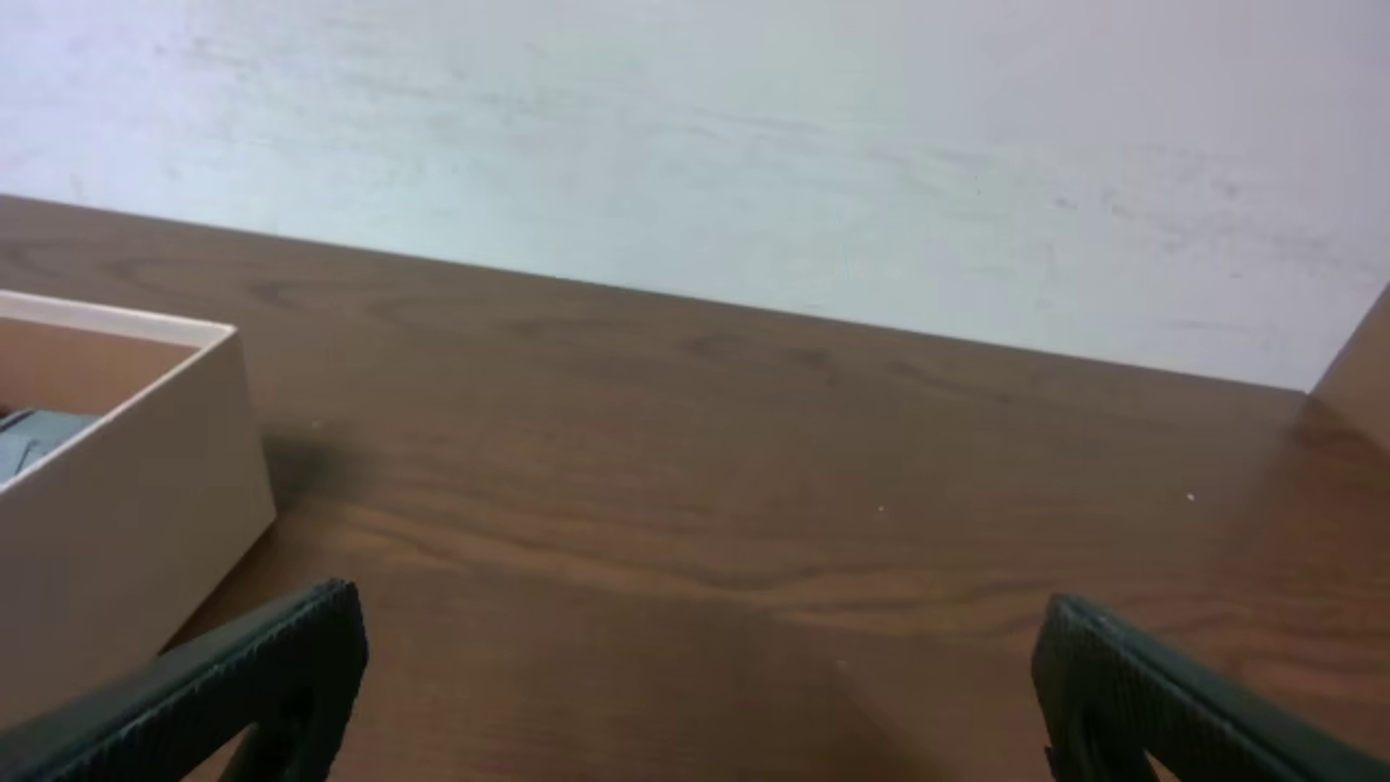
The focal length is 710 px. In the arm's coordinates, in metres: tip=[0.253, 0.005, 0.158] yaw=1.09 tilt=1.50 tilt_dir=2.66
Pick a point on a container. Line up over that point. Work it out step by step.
Container: pixel (120, 500)
Where the gripper would land: below the image
Error right in the image ≈ -0.181 m
Error up in the image ≈ 0.115 m
Image right, in the arm's axes = (cos(yaw), sin(yaw)) = (cos(1.09), sin(1.09)) = (0.462, 0.887)
Image up, in the arm's axes = (-sin(yaw), cos(yaw)) = (-0.887, 0.462)
Move = error right × image right + error up × image up = -0.181 × (0.462, 0.887) + 0.115 × (-0.887, 0.462) = (-0.186, -0.107) m
New position = tip + move = (0.253, 0.005) + (-0.186, -0.107) = (0.067, -0.102) m
Distance to move = √((-0.186)² + (-0.107)²) = 0.215 m
Lined up before moving (within 0.02 m)? 0.215 ≥ 0.02, so no
